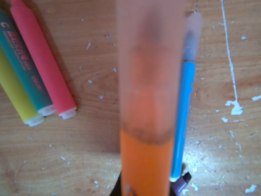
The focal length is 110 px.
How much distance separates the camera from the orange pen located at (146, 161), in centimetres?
6.5 cm from the camera.

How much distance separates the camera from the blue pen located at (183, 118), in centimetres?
8.8 cm from the camera.

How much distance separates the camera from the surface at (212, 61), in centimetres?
9.4 cm from the camera.

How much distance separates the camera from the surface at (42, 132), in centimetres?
12.6 cm from the camera.

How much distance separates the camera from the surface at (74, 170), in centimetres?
12.5 cm from the camera.

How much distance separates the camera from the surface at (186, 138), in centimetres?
10.4 cm from the camera.

